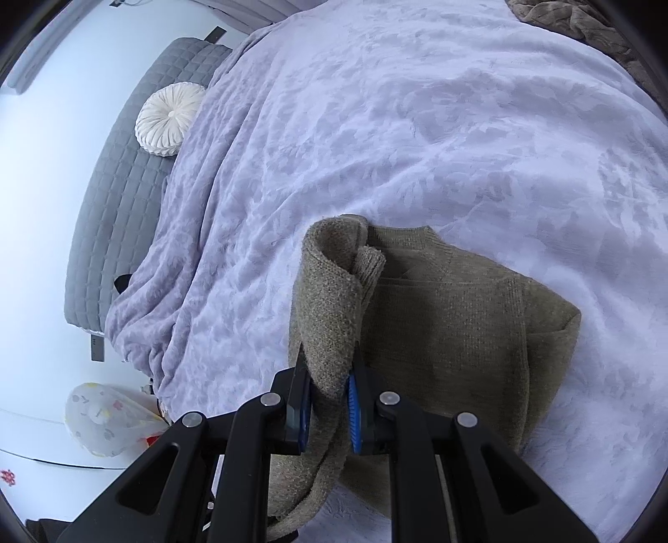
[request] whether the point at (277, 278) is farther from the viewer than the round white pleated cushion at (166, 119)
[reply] no
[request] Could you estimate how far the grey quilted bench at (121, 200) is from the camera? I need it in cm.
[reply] The camera is 79.9 cm from the grey quilted bench at (121, 200).
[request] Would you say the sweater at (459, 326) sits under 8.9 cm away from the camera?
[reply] no
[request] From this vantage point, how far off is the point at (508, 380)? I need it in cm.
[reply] Looks like 15.4 cm.
